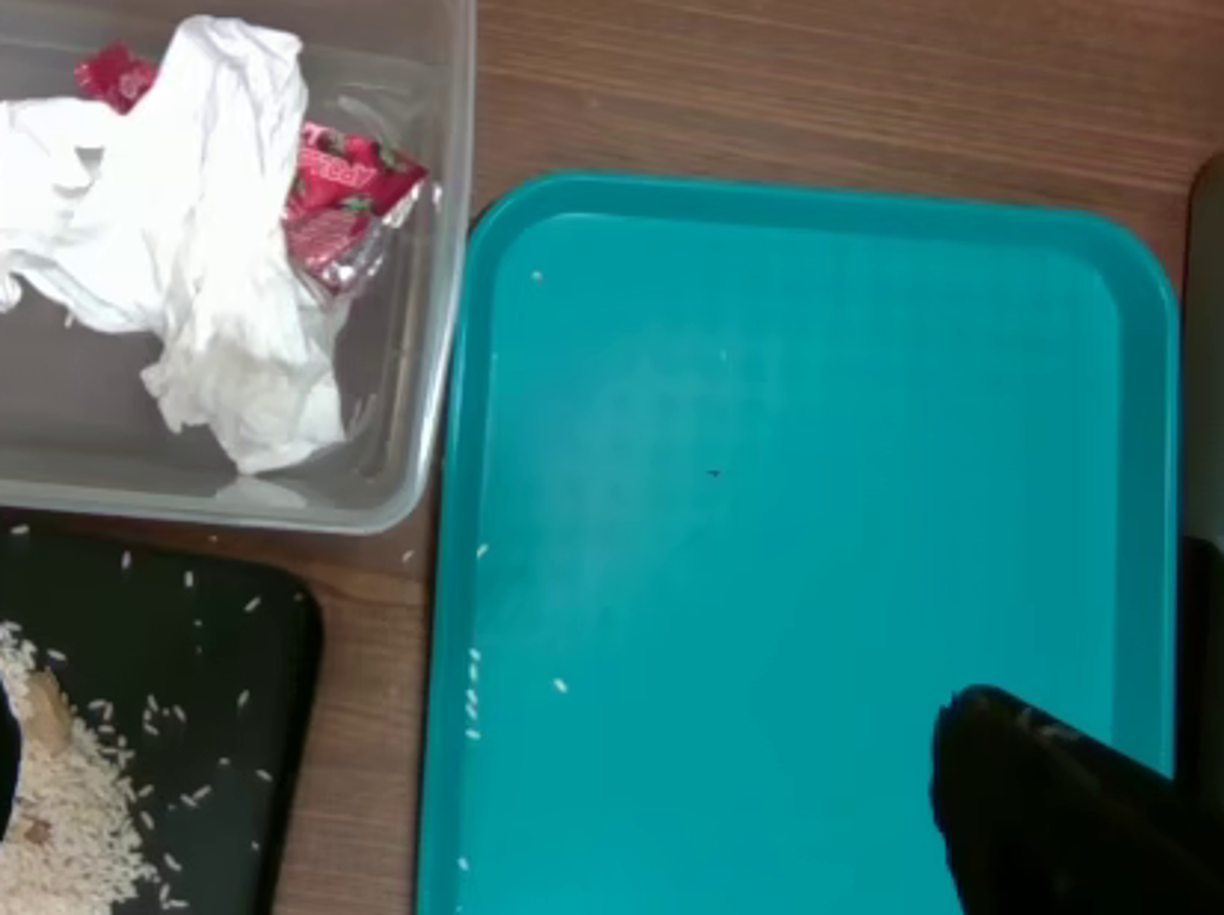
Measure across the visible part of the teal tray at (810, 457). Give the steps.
True size ≈ 30.4 cm
Edges: (441, 543), (1172, 552)
Size in the image = √((1172 - 441)² + (552 - 543)²) = 731 px
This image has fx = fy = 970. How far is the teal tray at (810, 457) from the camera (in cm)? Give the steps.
Distance = focal length × true size / size in the image = 970 × 30.4 / 731 = 40.3 cm
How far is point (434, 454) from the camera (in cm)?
39.1
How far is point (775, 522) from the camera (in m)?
0.40
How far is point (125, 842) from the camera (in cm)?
36.9
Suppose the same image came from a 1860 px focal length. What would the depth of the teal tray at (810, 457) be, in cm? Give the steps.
Distance = focal length × true size / size in the image = 1860 × 30.4 / 731 = 77.4 cm
